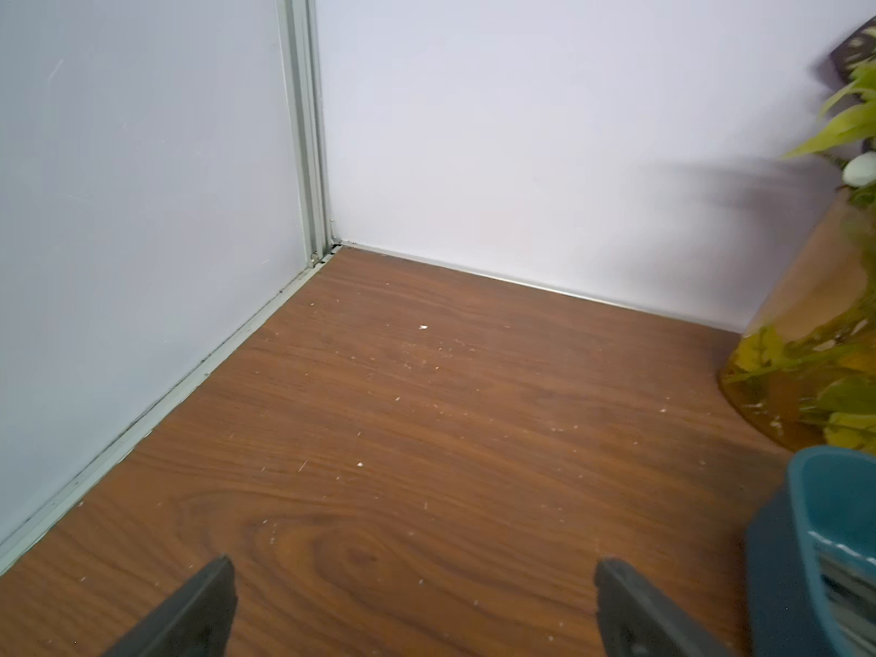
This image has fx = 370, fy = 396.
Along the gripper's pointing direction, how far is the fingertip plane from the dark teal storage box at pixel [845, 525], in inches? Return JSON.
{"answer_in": 4.0}
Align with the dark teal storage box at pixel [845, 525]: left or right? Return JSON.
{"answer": "right"}
